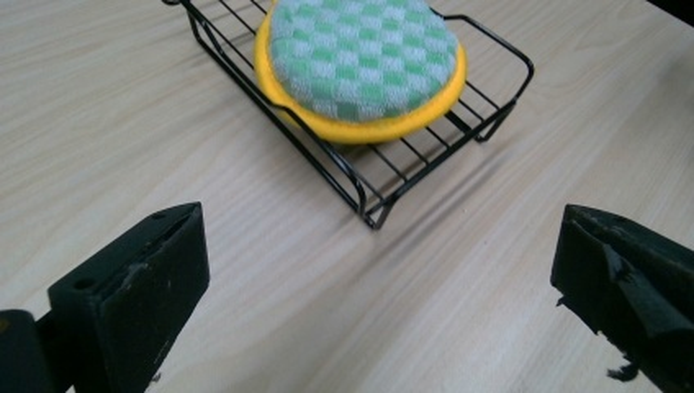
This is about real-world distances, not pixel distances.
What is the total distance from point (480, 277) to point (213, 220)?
0.508 feet

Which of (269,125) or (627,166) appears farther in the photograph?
(627,166)

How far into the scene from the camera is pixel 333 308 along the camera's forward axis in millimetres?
184

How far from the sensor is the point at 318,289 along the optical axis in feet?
0.616

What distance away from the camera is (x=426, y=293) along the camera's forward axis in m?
0.194

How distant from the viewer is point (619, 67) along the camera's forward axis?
1.037 feet

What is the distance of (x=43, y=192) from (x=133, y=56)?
0.114 m

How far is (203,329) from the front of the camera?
0.565ft

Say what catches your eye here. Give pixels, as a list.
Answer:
- rack [377, 192]

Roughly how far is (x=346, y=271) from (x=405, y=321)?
41mm

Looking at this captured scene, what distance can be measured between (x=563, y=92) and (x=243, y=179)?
0.263 metres

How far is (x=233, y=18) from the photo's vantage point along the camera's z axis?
0.921ft

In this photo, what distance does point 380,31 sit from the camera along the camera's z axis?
192mm

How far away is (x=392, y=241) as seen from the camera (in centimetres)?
20.6

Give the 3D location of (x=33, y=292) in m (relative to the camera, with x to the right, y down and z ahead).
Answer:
(-0.151, 0.047, 0.170)

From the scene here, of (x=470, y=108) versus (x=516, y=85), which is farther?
(x=516, y=85)

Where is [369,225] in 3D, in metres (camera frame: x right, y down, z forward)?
(0.014, 0.017, 0.209)
